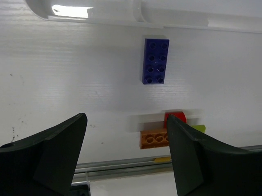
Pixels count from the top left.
**Question:** Looking at the blue-purple lego at (x=155, y=61), how wide is it?
a) 10.4 centimetres
b) 18.4 centimetres
c) 5.9 centimetres
d) 3.3 centimetres
**Answer:** d

**Question:** So how long's the blue-purple lego at (x=155, y=61)?
a) 6.3 centimetres
b) 3.0 centimetres
c) 1.5 centimetres
d) 13.0 centimetres
**Answer:** a

**Question:** Is the blue-purple lego at (x=155, y=61) nearer to the camera than the orange-brown lego at (x=155, y=138), or the other way round?
a) the orange-brown lego
b) the blue-purple lego
**Answer:** b

